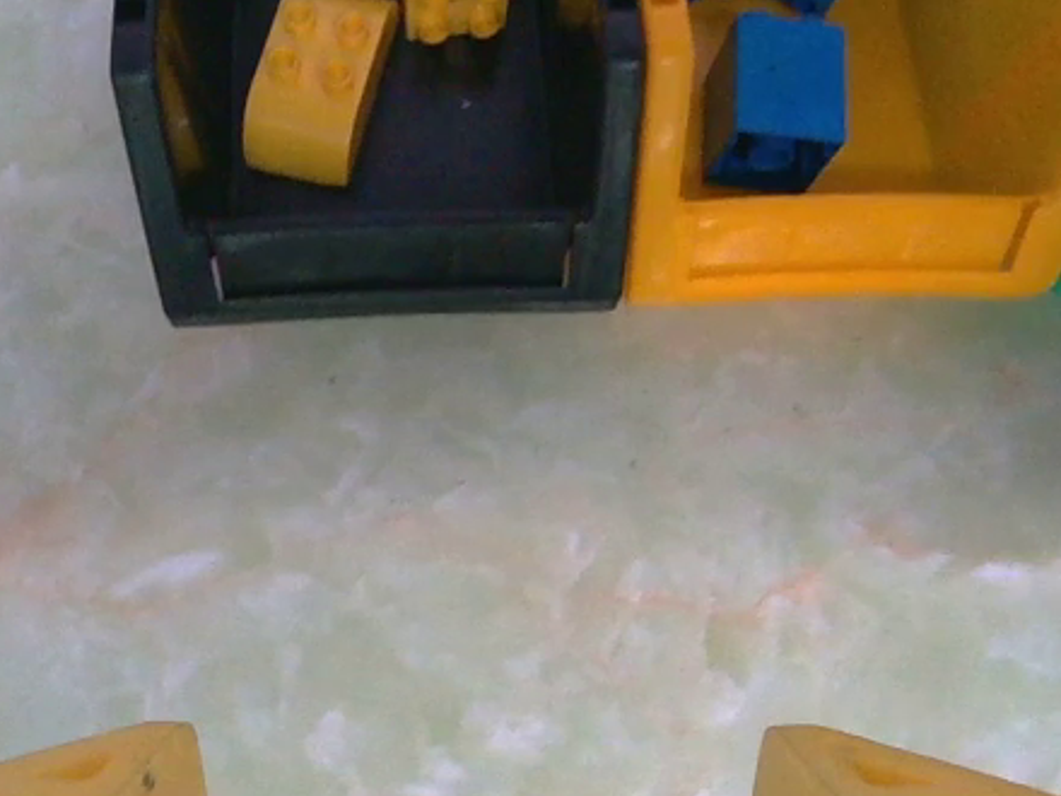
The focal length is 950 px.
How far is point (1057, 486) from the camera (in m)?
0.28
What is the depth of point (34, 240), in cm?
28.0
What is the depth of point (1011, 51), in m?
0.26
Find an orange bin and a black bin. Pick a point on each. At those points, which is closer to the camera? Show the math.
Orange bin: pixel (989, 13), depth ~ 26.7 cm
Black bin: pixel (493, 230), depth ~ 24.0 cm
Depths: 24.0 < 26.7
Closer to the camera: black bin
